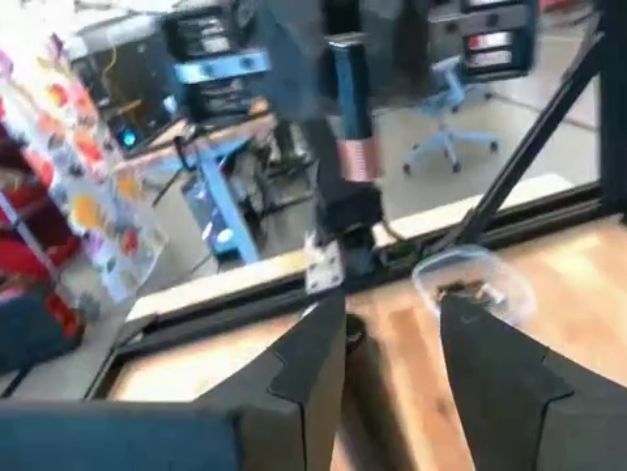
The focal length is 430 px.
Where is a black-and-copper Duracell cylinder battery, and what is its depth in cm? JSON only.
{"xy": [357, 141], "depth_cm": 19.7}
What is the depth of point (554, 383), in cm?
6.2
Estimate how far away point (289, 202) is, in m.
2.909
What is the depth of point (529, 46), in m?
0.227
